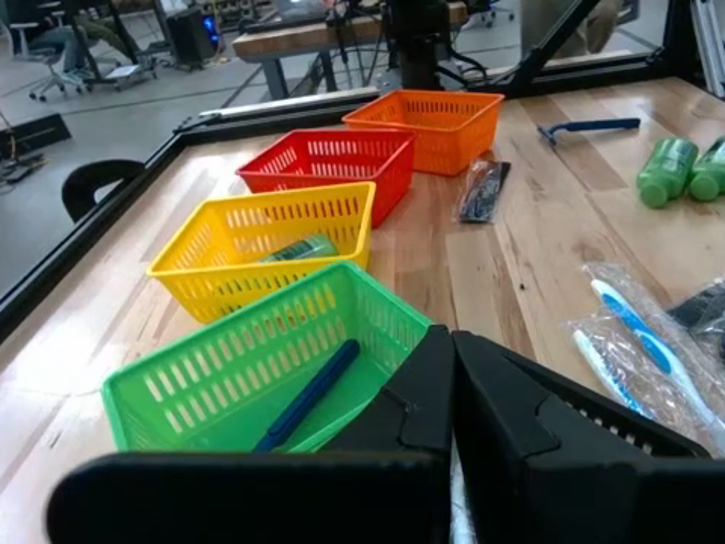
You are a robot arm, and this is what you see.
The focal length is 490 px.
Please tell me the depth of point x=254, y=425 as seen from the camera. In cm, please. Return JSON.
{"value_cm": 32.4}
What's the distance from my viewpoint to point x=601, y=419? In cm, please. Return JSON.
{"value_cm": 20.1}
Guess how far point x=98, y=247 is from the lens. In cm, please. Return JSON.
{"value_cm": 59.8}
What distance is point x=246, y=422 from the camera at? In cm, please. Return JSON.
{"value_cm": 32.7}
How far is point x=246, y=422 from point x=698, y=289? In cm, please. Return JSON.
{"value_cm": 32.9}
